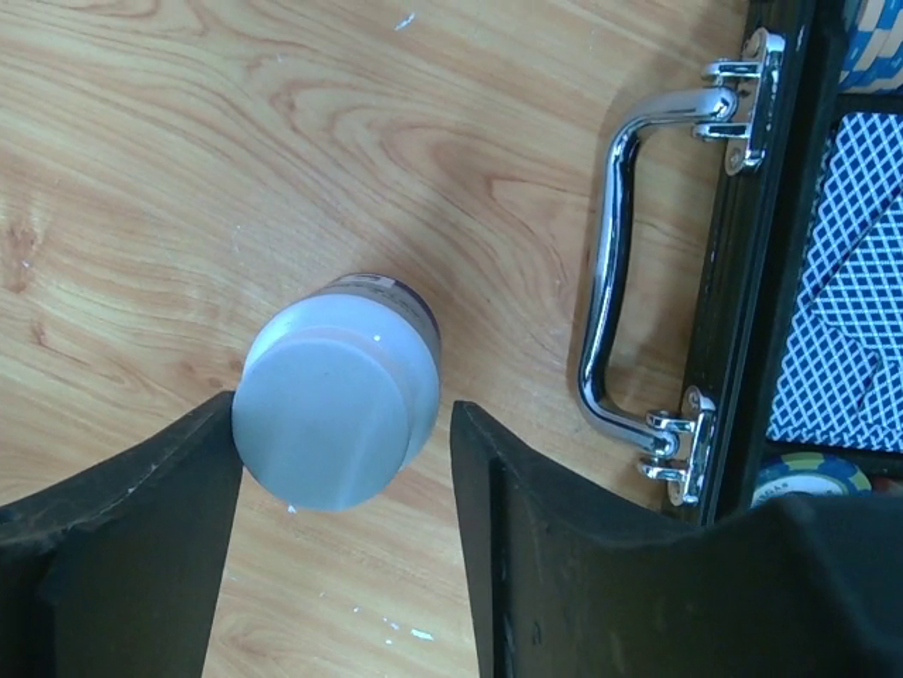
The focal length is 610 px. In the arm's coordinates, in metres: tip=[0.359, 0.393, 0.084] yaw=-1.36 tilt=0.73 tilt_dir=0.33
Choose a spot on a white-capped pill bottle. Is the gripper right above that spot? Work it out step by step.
White-capped pill bottle: pixel (339, 403)
Going straight down, the gripper lands at: (345, 408)
Error right in the picture ≈ 0.003 m
Error up in the picture ≈ 0.008 m
Picture right, in the arm's axes = (cos(yaw), sin(yaw)) = (cos(-1.36), sin(-1.36)) = (0.209, -0.978)
Picture up, in the arm's axes = (-sin(yaw), cos(yaw)) = (0.978, 0.209)
Move = error right × picture right + error up × picture up = 0.003 × (0.209, -0.978) + 0.008 × (0.978, 0.209) = (0.008, -0.001) m
Goal = tip + move = (0.359, 0.393) + (0.008, -0.001) = (0.367, 0.392) m
Distance to move = √(0.008² + (-0.001)²) = 0.008 m
Lined up (within 0.02 m)? 0.008 < 0.02, so yes
